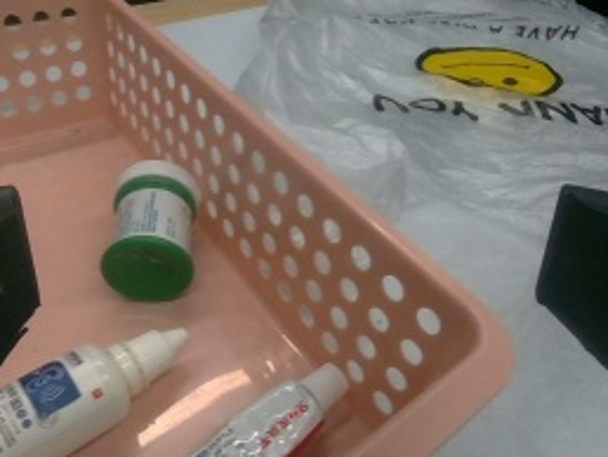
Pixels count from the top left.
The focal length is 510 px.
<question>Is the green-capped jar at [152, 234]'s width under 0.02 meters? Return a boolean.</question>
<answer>False</answer>
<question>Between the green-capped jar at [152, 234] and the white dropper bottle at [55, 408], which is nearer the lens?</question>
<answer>That would be the white dropper bottle.</answer>
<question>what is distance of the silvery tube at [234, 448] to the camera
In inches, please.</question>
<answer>The depth is 6.7 inches.</answer>
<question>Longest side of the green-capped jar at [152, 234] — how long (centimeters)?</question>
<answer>Roughly 6.4 centimeters.</answer>
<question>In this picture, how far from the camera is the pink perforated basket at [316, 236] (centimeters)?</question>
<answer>It's roughly 18.6 centimeters from the lens.</answer>
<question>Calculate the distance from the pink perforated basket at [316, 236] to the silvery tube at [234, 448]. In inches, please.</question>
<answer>The distance is about 3.1 inches.</answer>
